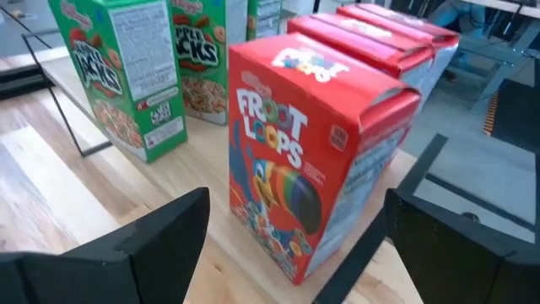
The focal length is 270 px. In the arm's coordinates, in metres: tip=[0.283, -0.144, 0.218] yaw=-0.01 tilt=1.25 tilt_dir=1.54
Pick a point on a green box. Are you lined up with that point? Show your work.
Green box: pixel (208, 20)
Going straight down, the gripper lands at: (282, 292)
Gap right in the picture ≈ -0.064 m
Gap up in the picture ≈ 0.154 m
Picture right, in the arm's axes = (cos(yaw), sin(yaw)) = (cos(-0.01), sin(-0.01)) = (1.000, -0.010)
Picture up, in the arm's axes = (-sin(yaw), cos(yaw)) = (0.010, 1.000)
Move = gap right × picture right + gap up × picture up = -0.064 × (1.000, -0.010) + 0.154 × (0.010, 1.000) = (-0.062, 0.155) m
Goal = tip + move = (0.283, -0.144) + (-0.062, 0.155) = (0.221, 0.011) m
Length of the move = √((-0.062)² + 0.155²) = 0.167 m
Lined up (within 0.02 m)? 0.167 ≥ 0.02, so no
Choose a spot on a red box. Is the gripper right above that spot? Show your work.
Red box: pixel (398, 55)
Going straight down, the gripper lands at: (282, 292)
Gap right in the picture ≈ 0.045 m
Gap up in the picture ≈ 0.056 m
Picture right, in the arm's axes = (cos(yaw), sin(yaw)) = (cos(-0.01), sin(-0.01)) = (1.000, -0.010)
Picture up, in the arm's axes = (-sin(yaw), cos(yaw)) = (0.010, 1.000)
Move = gap right × picture right + gap up × picture up = 0.045 × (1.000, -0.010) + 0.056 × (0.010, 1.000) = (0.046, 0.056) m
Goal = tip + move = (0.283, -0.144) + (0.046, 0.056) = (0.329, -0.088) m
Length of the move = √(0.046² + 0.056²) = 0.072 m
Lined up (within 0.02 m)? 0.072 ≥ 0.02, so no
